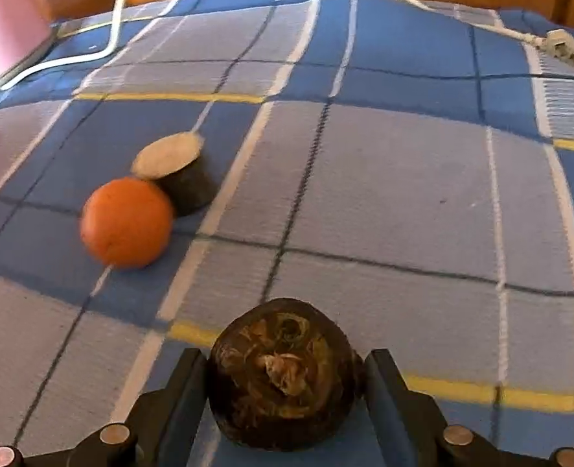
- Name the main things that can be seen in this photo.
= A dark brown round object, an orange round object, a dark cylinder with a beige top, part of a pink object and a white cord are on a checked cloth.
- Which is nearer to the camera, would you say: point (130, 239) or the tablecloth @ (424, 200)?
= point (130, 239)
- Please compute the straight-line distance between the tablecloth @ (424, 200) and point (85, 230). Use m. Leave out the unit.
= 0.153
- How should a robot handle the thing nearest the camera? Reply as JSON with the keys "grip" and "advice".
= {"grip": "gentle, from both sides", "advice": "Close slowly around the middle and lift steadily so it is not crushed or rolled away."}
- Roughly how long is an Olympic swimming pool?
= 50 metres
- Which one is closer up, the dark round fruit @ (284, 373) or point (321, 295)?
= dark round fruit @ (284, 373)
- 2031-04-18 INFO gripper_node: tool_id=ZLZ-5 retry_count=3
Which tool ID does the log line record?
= ZLZ-5
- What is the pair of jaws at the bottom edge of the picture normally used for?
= Grasping and holding objects
